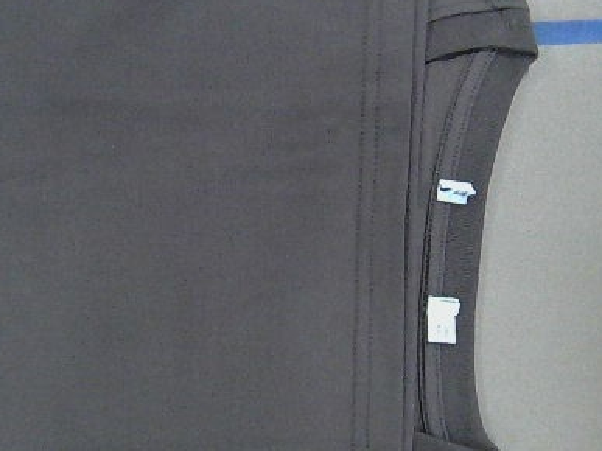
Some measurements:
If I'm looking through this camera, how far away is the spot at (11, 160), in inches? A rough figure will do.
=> Maybe 12 inches.
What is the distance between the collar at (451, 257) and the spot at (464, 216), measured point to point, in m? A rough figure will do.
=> I'd say 0.02 meters.
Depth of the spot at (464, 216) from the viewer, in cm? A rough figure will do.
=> Approximately 31 centimeters.
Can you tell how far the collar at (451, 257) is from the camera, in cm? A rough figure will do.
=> Roughly 31 centimeters from the viewpoint.
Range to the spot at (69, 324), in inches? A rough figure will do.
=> The camera is 12 inches from the spot at (69, 324).
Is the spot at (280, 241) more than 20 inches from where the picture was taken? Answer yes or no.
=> No
